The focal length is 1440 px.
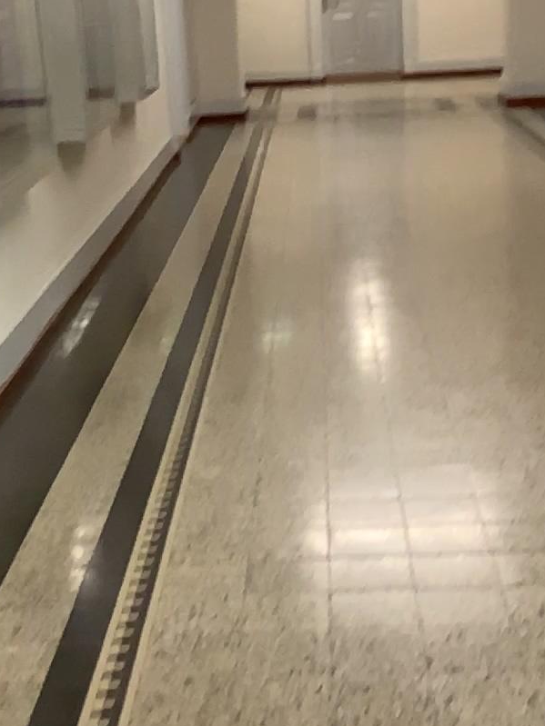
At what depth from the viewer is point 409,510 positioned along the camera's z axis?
12.7 feet

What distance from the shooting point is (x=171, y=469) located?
14.1 feet

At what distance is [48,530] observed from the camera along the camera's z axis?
3878 mm

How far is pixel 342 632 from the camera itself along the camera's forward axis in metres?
3.19

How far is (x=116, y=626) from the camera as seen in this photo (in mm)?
3287
